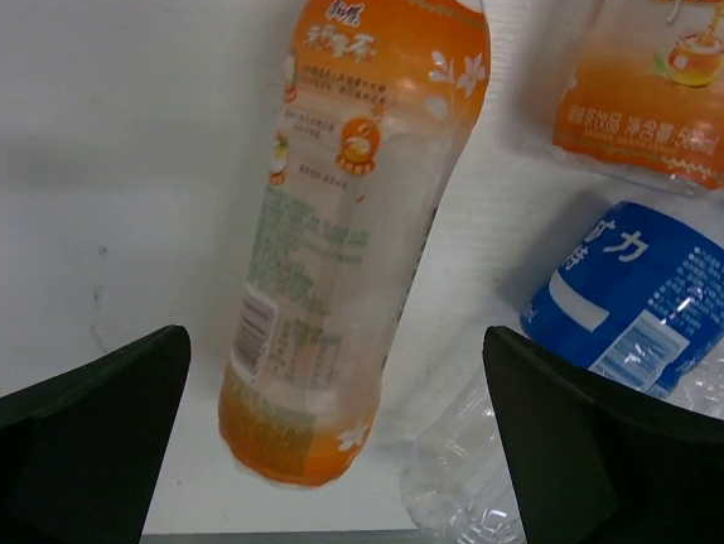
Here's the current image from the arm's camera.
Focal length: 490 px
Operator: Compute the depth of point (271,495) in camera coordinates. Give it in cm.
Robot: 26.7 centimeters
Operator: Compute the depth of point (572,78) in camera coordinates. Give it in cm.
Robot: 17.7 centimeters
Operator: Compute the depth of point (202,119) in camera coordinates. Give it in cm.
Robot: 19.1 centimeters
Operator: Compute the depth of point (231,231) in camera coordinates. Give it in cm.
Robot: 20.9 centimeters
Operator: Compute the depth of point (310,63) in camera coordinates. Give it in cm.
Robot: 13.9 centimeters
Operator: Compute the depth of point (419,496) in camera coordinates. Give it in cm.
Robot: 25.0 centimeters
